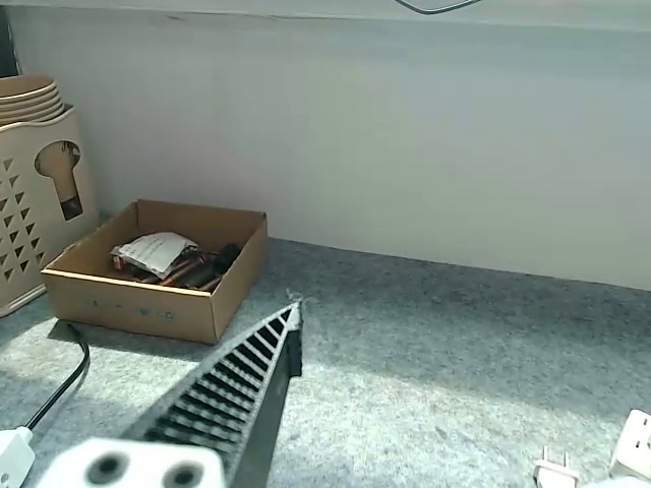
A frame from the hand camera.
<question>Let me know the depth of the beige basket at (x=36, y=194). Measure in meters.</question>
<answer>0.413 m</answer>
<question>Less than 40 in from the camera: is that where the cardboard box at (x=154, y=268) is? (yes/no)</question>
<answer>yes</answer>
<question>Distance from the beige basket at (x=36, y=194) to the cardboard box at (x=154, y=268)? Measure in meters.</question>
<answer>0.122 m</answer>
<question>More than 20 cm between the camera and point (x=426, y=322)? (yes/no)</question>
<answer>yes</answer>
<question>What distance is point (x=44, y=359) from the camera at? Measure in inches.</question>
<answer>14.0 in</answer>
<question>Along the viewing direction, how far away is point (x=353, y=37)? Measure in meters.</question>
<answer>0.409 m</answer>
